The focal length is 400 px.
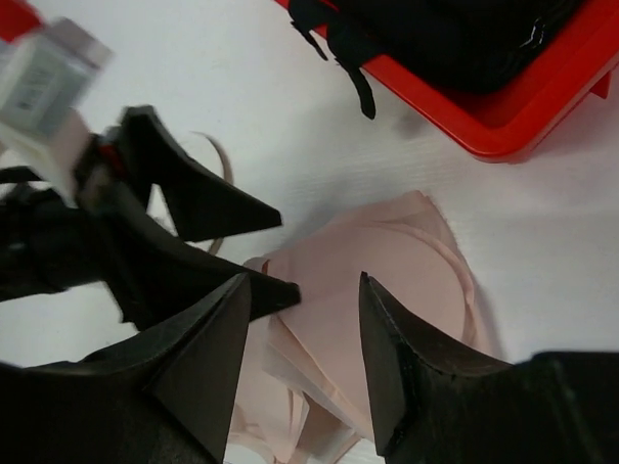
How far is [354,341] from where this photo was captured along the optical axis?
0.844 ft

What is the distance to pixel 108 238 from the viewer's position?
17.6cm

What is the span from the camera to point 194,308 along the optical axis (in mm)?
109

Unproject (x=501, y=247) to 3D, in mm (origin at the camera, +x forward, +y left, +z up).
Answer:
(251, -122, -10)

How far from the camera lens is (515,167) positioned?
254 millimetres

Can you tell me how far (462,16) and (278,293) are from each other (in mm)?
211

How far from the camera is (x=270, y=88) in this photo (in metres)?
0.38

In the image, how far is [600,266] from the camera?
0.725 ft

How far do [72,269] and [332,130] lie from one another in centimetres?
21.6

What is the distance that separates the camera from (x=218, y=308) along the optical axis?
4.21 inches

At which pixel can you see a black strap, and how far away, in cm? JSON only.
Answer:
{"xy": [365, 97], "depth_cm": 26.7}

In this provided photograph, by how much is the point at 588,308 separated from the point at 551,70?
14.7 centimetres

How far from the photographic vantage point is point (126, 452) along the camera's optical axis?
61 mm

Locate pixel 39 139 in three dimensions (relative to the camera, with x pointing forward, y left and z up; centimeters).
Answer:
(17.1, 11.4, 3.9)

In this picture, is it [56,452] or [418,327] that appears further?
[418,327]

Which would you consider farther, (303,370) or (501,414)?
(303,370)

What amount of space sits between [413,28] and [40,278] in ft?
0.90

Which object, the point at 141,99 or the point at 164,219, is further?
the point at 141,99
